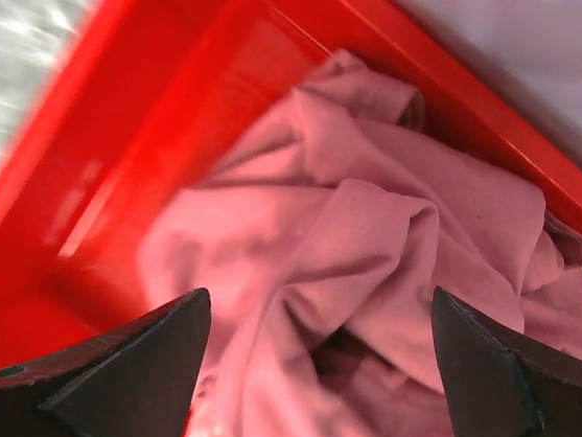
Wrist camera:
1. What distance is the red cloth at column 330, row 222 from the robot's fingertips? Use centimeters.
3.3 centimeters
